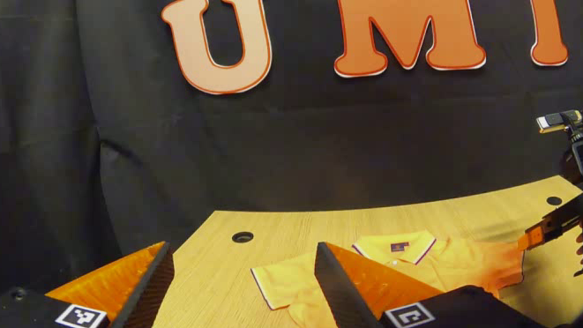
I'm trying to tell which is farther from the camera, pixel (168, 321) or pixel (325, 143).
Pixel (325, 143).

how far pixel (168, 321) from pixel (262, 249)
Roughly 28.4 cm.

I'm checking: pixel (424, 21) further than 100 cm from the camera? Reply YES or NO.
NO.

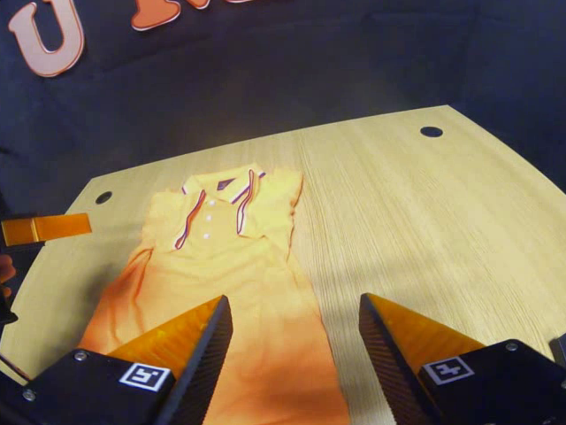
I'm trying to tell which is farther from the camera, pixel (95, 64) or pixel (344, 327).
Pixel (95, 64).

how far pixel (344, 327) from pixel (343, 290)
Roughly 5.1 cm.

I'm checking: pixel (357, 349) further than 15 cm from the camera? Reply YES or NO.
YES.

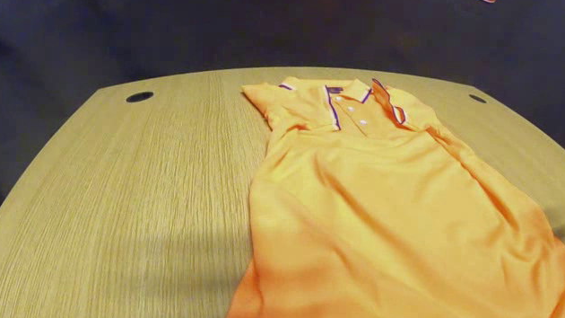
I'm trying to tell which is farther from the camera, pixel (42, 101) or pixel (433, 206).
Pixel (42, 101).

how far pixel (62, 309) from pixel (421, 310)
Roughly 28.1 cm.

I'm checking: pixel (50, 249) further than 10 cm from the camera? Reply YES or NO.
YES.

